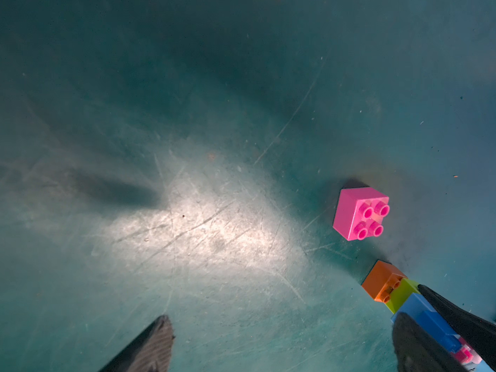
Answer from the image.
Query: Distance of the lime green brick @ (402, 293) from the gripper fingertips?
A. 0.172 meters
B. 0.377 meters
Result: A
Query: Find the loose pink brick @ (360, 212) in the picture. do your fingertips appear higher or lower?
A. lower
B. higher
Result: A
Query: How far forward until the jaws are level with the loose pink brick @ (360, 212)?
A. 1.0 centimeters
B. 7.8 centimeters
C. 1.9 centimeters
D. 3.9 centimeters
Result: B
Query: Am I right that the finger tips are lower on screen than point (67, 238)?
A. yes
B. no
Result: A
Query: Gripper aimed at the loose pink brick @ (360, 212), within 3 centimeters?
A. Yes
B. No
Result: B
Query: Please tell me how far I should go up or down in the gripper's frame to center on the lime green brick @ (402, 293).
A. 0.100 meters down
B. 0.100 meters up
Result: A
